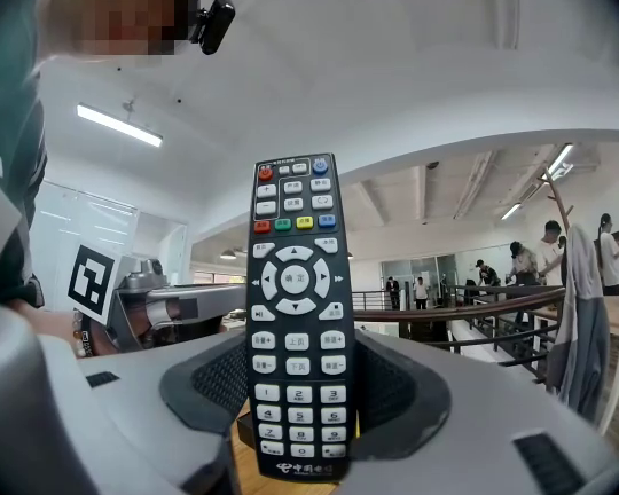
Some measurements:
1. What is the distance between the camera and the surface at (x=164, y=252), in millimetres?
Close to 2749 millimetres.
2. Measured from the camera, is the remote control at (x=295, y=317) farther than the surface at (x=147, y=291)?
no
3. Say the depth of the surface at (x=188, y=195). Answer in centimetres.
Looks like 288.0 centimetres.
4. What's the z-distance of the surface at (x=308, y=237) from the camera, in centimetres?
It's roughly 9.9 centimetres from the lens.
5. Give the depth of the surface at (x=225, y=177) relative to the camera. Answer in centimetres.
It's about 277.9 centimetres away.
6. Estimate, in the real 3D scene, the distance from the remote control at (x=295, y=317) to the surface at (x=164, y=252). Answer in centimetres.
It's about 385.3 centimetres.
